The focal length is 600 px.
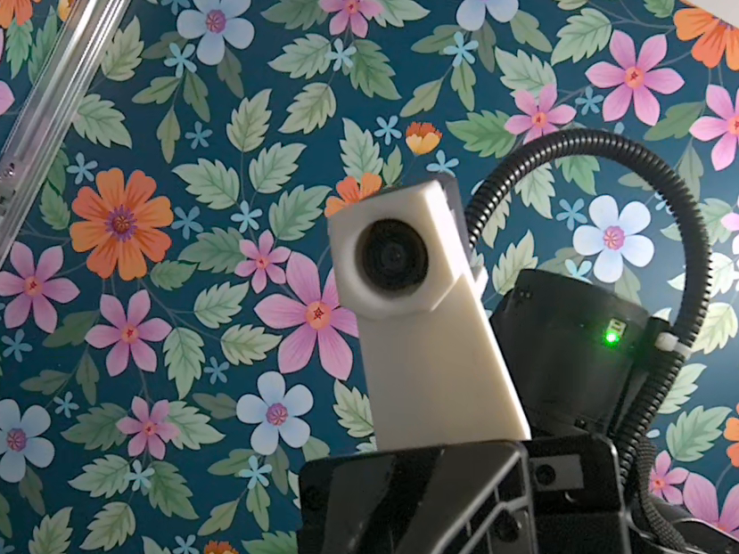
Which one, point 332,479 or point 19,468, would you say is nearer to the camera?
point 332,479

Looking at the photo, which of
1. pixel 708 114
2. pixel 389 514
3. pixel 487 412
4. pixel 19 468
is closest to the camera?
pixel 389 514

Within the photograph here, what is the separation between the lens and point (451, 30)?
723 millimetres

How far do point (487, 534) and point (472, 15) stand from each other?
676 millimetres

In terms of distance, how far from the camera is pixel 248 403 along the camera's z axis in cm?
67.3

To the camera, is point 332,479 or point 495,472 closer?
point 495,472

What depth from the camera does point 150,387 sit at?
2.209 feet

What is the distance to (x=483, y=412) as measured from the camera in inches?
7.02

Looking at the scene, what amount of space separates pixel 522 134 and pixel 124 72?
1.509ft

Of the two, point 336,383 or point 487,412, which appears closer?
point 487,412

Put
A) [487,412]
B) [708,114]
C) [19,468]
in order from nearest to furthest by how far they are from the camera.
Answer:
[487,412]
[19,468]
[708,114]

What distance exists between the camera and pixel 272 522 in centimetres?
65.7

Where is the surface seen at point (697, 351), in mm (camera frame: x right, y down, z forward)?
(369, 83, 679)

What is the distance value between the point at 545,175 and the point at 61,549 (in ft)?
2.25

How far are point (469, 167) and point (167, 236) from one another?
0.35 metres

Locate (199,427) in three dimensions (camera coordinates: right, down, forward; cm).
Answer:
(-19.8, 16.5, 66.9)

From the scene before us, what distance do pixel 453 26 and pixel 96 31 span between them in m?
0.40

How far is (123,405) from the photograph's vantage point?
670 millimetres

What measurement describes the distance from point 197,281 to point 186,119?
0.17 m

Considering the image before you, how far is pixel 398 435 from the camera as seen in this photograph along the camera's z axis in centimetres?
18.4

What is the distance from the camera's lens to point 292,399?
0.67m

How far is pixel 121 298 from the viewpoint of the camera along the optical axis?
684 mm

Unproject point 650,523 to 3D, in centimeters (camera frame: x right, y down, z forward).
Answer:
(11.6, 9.7, 24.0)
